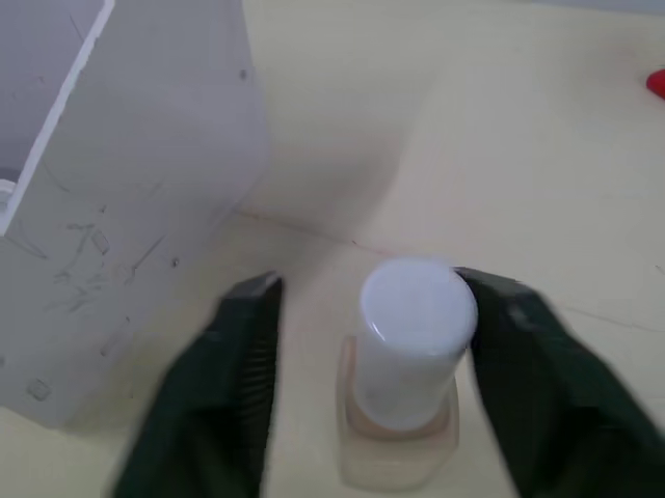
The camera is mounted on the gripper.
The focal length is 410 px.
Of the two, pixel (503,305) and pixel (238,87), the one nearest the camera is pixel (503,305).
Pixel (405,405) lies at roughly 8.8 cm from the camera.
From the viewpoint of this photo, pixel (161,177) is 18.2 cm away.
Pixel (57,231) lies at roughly 14.0 cm from the camera.
